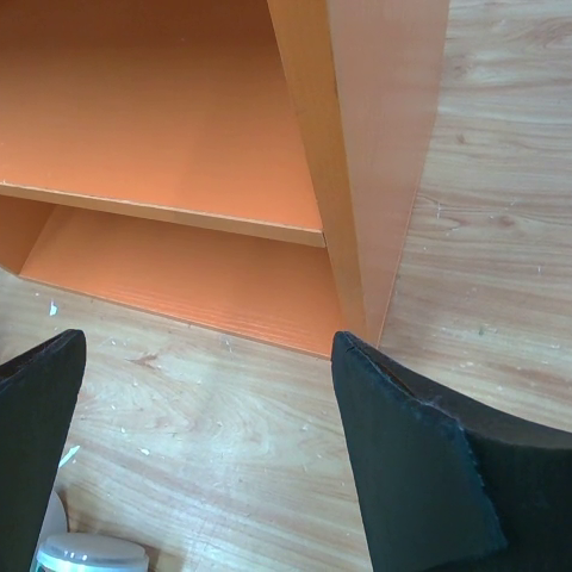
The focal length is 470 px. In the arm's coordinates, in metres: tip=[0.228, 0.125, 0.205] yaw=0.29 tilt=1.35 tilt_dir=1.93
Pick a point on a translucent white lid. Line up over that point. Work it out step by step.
Translucent white lid: pixel (75, 551)
Going straight down, the gripper lands at: (302, 436)
Error right in the image ≈ -0.131 m
Error up in the image ≈ -0.068 m
Image right, in the arm's axes = (cos(yaw), sin(yaw)) = (cos(0.29), sin(0.29)) = (0.958, 0.286)
Image up, in the arm's axes = (-sin(yaw), cos(yaw)) = (-0.286, 0.958)
Move = error right * image right + error up * image up = -0.131 * (0.958, 0.286) + (-0.068) * (-0.286, 0.958) = (-0.106, -0.103) m
Target = tip + move = (0.228, 0.125) + (-0.106, -0.103) = (0.122, 0.022) m
Length of the move = sqrt((-0.106)^2 + (-0.103)^2) = 0.148 m
Lined up already (within 0.02 m)? 0.148 >= 0.02, so no
